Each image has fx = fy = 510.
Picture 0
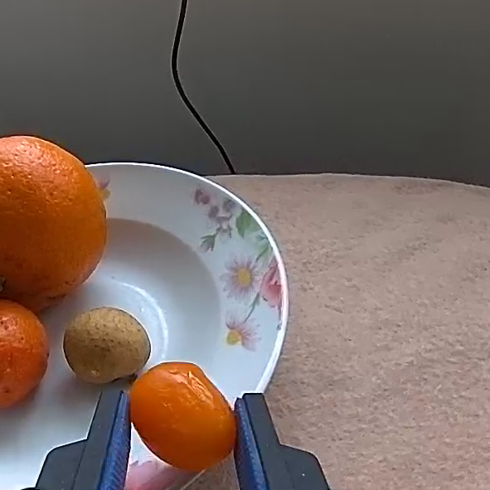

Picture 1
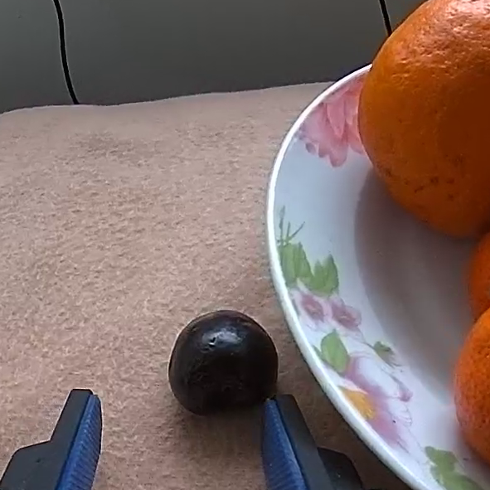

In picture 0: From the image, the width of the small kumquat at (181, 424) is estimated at 2 cm.
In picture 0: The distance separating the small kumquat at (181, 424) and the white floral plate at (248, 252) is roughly 9 cm.
